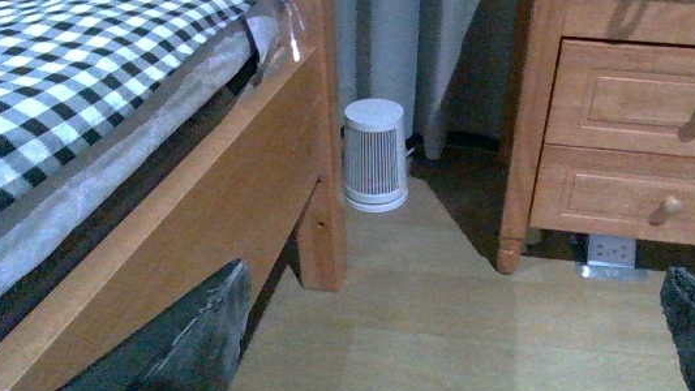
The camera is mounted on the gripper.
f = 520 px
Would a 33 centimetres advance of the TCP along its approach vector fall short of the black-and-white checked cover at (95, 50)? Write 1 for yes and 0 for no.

0

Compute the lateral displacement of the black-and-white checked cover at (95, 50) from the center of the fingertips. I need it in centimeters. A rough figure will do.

It's 18 centimetres to the left.

